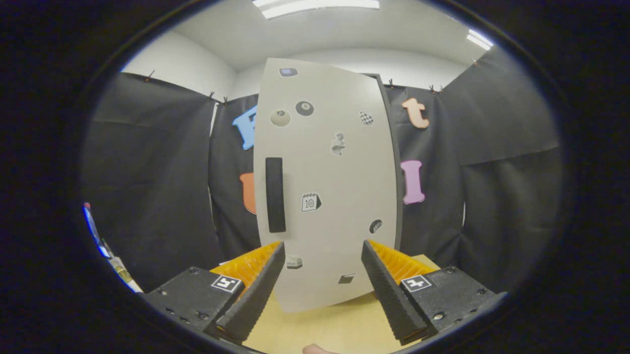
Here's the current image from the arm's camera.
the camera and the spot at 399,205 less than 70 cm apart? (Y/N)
Y.
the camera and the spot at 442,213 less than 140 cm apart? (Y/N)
Y.
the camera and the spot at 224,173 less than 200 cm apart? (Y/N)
Y.
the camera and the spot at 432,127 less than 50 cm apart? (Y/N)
N.
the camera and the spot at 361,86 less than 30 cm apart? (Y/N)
N.
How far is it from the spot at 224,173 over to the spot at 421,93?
I get 64.3 in.
